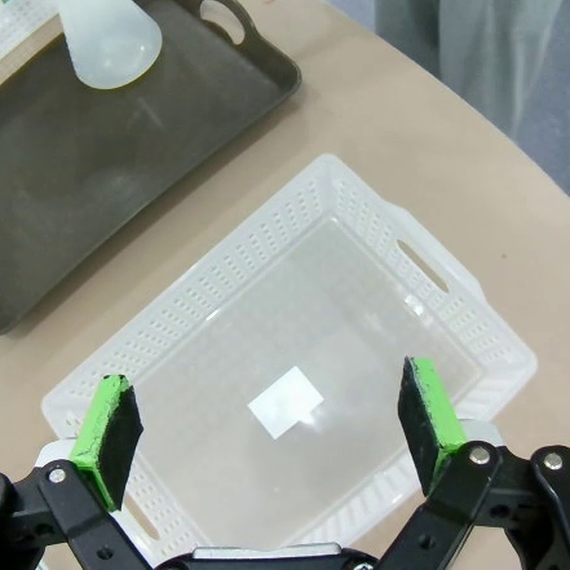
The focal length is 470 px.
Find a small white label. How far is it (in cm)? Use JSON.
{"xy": [286, 403], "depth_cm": 36.3}
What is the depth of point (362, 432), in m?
0.348
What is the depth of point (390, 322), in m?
0.367
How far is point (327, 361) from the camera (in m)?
0.367
